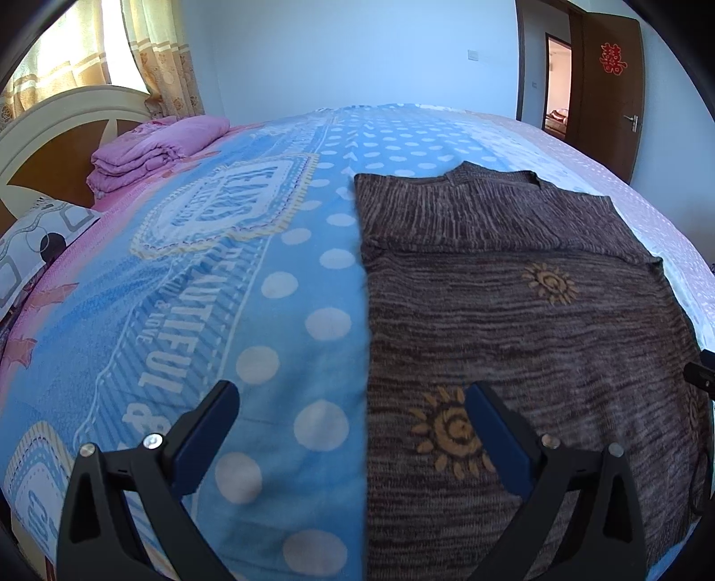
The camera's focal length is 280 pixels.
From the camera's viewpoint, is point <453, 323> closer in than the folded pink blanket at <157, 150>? yes
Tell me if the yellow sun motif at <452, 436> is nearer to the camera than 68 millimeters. no
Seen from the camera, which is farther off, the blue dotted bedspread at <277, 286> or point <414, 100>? point <414, 100>
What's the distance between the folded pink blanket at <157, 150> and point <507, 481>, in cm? 104.1 centimeters
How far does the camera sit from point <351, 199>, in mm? 314 millimeters
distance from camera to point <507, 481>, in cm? 6.2 centimeters
